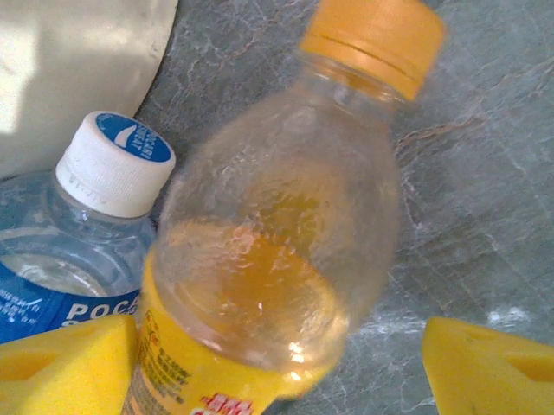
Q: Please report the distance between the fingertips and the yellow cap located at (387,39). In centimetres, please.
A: 7.6 centimetres from the fingertips.
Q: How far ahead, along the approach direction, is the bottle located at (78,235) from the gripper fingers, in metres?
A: About 0.024 metres, forward only.
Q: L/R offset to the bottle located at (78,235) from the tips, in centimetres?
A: My estimate is 6.5 centimetres left.
